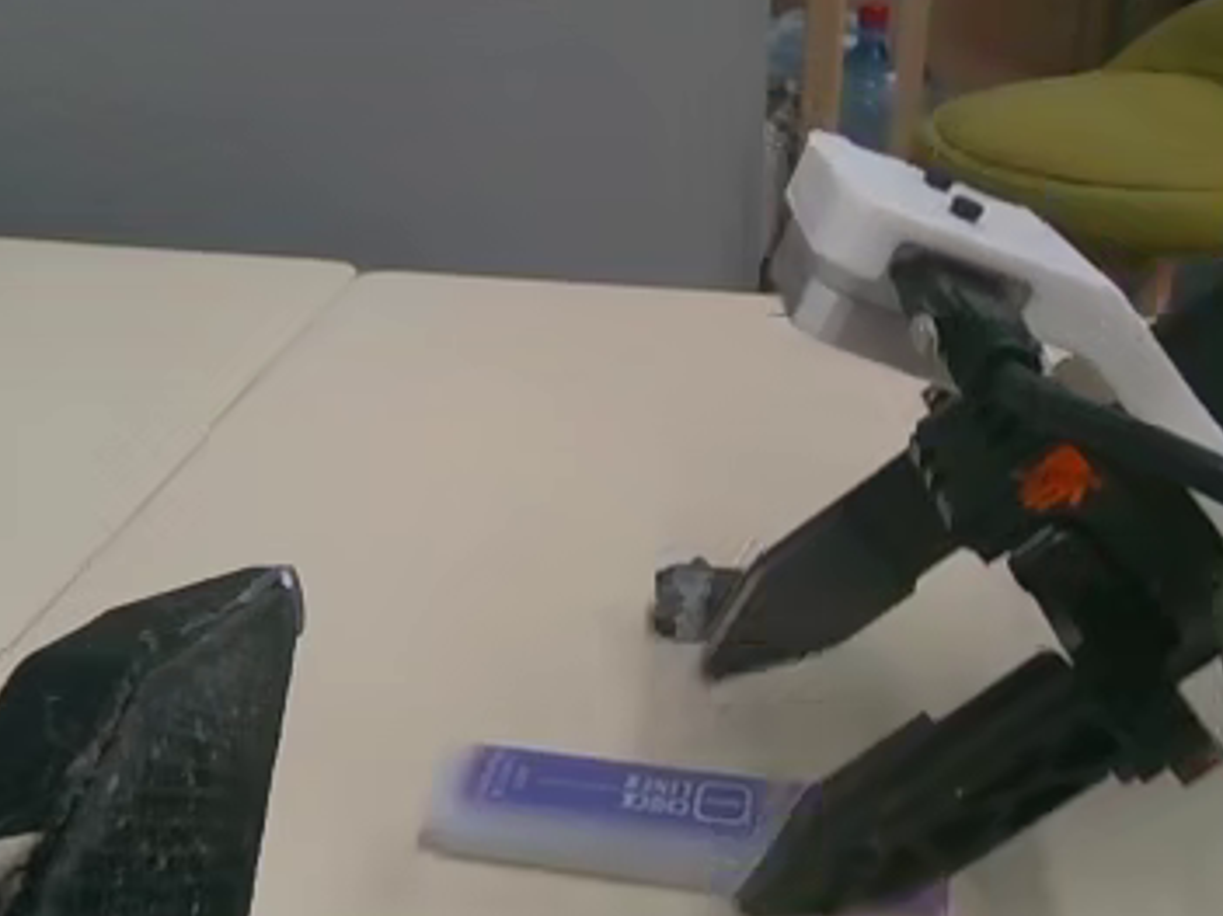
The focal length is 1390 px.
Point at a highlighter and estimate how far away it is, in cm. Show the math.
Position in the image: (587, 799)
Endpoints: (604, 879), (618, 765)
Size in pixels = √((618 − 604)² + (879 − 765)²) = 115 px
True size ≈ 2.5 cm
Distance from the camera = focal length × true size ÷ size in pixels = 1390 × 2.5 ÷ 115 = 30.2 cm
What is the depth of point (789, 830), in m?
0.27
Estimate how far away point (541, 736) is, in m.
0.34
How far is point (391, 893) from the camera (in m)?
0.30
